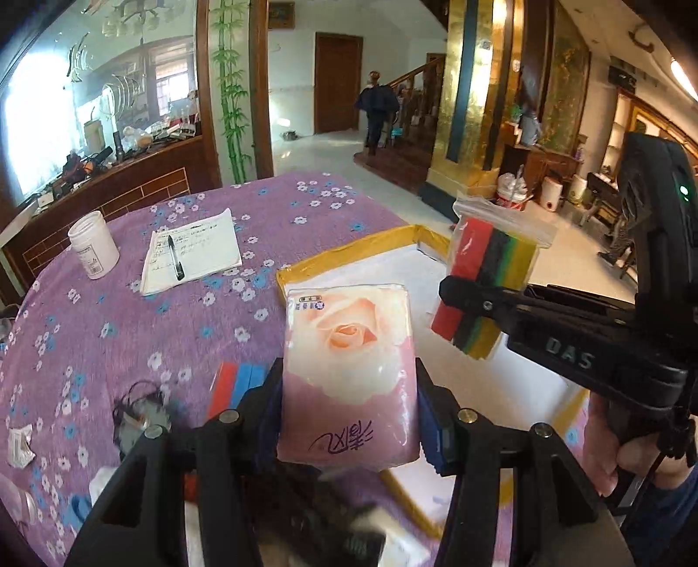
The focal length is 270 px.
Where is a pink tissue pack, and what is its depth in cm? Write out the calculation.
Pixel: (350, 377)
Opposite edges: (282, 377), (415, 377)
Size in pixels = 415 - 282 = 133 px
True size: about 5.2 cm
Depth = focal length * true size / size in pixels = 270 * 5.2 / 133 = 10.6 cm
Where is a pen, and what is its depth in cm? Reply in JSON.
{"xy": [178, 264], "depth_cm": 36.7}
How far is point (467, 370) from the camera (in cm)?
25.5
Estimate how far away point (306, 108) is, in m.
3.808
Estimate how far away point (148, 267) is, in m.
0.361
